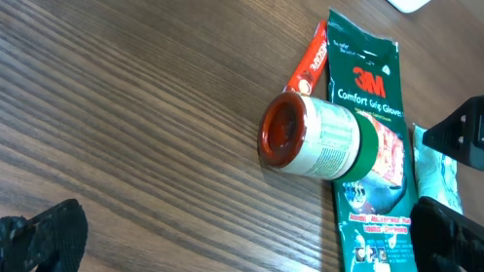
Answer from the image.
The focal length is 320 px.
the teal packet at column 376, row 199 lateral displacement relative to the gripper - right: 13 cm
gripper advance needed to reach the teal packet at column 376, row 199 - 18 cm
